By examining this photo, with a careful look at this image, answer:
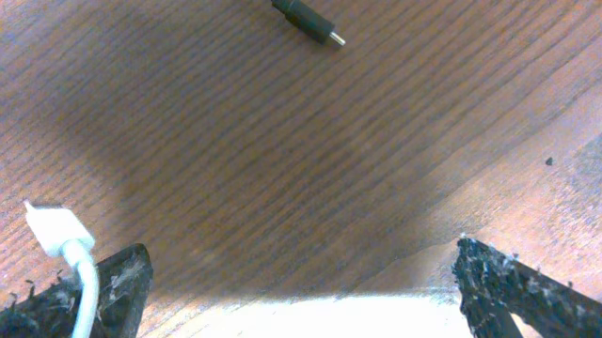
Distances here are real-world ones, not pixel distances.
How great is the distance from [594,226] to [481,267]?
0.079 metres

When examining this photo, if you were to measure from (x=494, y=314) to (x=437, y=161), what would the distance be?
0.059 meters

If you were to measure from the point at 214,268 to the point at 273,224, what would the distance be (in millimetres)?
29

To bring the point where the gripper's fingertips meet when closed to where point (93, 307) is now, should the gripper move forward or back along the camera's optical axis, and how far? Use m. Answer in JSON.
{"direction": "back", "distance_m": 0.028}

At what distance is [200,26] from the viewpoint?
0.127 metres

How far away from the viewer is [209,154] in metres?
0.124

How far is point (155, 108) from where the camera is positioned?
12.5cm

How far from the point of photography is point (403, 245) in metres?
0.121

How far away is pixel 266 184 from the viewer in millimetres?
123

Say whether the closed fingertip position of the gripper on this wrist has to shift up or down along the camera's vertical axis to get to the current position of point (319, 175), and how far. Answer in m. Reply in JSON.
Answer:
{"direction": "up", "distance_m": 0.032}

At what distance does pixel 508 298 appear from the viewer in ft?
0.240

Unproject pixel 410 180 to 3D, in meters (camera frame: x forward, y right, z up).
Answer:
(0.123, 0.045, -0.005)

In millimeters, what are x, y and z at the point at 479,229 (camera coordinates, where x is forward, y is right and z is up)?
(122, 73, -25)

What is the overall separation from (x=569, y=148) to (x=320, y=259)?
111 mm

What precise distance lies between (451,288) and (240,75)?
0.121 metres

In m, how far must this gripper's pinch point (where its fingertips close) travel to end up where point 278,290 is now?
0.030

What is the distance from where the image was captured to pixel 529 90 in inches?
4.91

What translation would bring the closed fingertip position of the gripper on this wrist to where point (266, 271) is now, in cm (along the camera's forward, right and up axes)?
(2.6, -1.2, -0.6)

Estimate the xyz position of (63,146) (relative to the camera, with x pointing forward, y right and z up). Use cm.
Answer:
(12.4, -9.6, 0.9)

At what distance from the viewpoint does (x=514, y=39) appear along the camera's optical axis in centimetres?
12.6

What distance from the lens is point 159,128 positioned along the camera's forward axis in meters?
0.124

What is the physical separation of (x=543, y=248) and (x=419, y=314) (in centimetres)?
5.7
